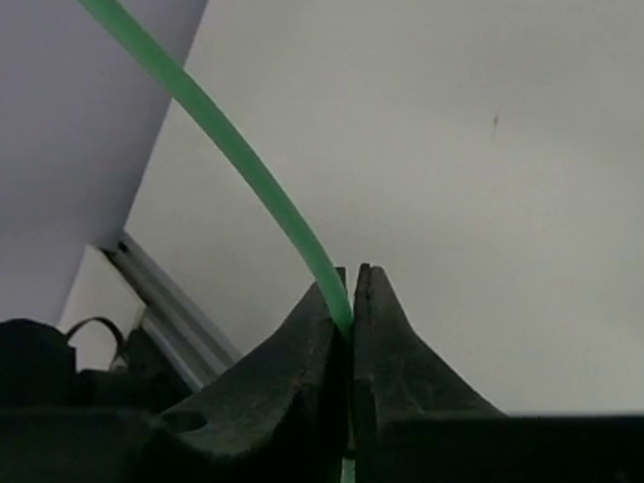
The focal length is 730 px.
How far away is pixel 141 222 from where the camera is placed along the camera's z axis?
68.2cm

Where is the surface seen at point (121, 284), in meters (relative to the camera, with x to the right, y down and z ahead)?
(-0.178, 0.037, 0.667)

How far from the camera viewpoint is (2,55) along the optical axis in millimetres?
677

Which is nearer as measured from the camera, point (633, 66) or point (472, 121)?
point (633, 66)

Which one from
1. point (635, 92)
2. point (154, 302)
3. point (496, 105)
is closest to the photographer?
point (635, 92)

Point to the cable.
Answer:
(139,48)

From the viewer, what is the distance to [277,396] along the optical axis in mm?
86

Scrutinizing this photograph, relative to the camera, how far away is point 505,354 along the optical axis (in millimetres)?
306

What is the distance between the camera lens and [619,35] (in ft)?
0.955

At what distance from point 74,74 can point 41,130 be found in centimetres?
6.3

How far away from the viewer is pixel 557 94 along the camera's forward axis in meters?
0.312

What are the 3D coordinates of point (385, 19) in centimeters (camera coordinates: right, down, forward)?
(3.9, -13.7, 43.5)

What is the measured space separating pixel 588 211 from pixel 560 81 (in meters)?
0.065

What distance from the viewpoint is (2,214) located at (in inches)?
28.31

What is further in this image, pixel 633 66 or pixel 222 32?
pixel 222 32

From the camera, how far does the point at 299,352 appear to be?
0.328 feet

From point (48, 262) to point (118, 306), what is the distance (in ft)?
0.448

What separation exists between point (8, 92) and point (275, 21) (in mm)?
288
